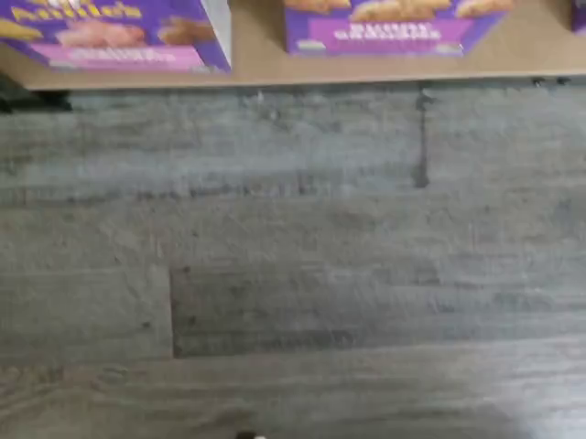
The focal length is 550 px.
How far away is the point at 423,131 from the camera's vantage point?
507 millimetres

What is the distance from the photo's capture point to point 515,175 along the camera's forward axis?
50.8 cm

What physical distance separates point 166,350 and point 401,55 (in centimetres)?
32.8

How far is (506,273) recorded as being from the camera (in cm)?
50.8

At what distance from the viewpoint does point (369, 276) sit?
508 mm

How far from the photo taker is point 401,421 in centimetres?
50.8

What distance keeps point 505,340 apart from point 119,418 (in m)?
0.361

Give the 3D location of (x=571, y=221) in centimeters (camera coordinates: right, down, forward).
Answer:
(24.8, -0.7, 50.8)

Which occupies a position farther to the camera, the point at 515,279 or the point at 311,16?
the point at 515,279

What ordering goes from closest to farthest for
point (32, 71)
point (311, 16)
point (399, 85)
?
point (311, 16), point (32, 71), point (399, 85)

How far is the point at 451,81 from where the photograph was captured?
50.7cm

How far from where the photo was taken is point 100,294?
50.9cm

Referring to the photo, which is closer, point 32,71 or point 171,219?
point 32,71

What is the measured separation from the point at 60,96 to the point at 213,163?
14.5 cm

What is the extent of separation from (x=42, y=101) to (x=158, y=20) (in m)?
0.235

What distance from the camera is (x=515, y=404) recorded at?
0.509 metres

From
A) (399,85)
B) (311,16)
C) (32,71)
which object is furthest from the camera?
(399,85)

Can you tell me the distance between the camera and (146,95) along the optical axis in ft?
1.663

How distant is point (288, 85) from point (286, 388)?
278 millimetres

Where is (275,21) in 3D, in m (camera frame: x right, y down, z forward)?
(-0.020, -0.162, 0.433)

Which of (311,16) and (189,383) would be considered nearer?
(311,16)

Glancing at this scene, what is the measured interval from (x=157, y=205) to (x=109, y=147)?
6.8cm

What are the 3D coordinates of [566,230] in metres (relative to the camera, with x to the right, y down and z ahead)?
(0.243, 0.001, 0.508)
